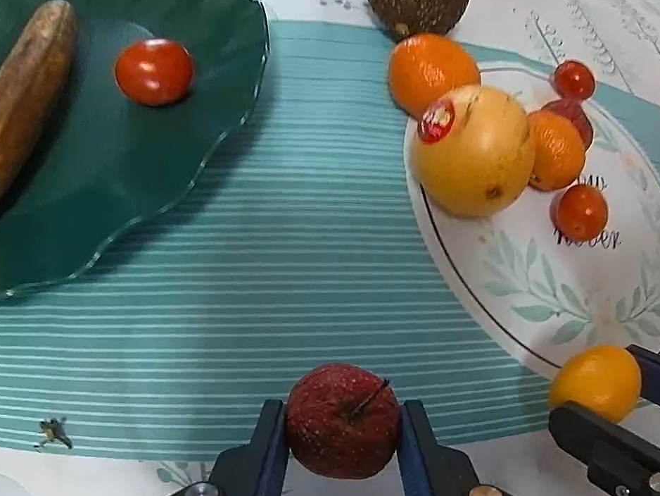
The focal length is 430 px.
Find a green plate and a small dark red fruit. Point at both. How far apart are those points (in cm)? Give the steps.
Green plate: pixel (92, 194), depth: about 15.6 cm
Small dark red fruit: pixel (342, 423), depth: about 10.5 cm
Offset in the image plane: about 12.7 cm
Depth offset = 15.6 - 10.5 = 5.1 cm
Straight-line distance = sqrt(offset in the image plane^2 + depth offset^2) = sqrt(12.7^2 + 5.1^2) = 13.7 cm
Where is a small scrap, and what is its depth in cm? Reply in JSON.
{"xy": [54, 431], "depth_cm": 13.4}
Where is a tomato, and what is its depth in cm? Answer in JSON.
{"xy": [153, 70], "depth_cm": 15.6}
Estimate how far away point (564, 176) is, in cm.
17.9
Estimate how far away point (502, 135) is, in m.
0.142
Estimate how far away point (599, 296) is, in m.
0.191
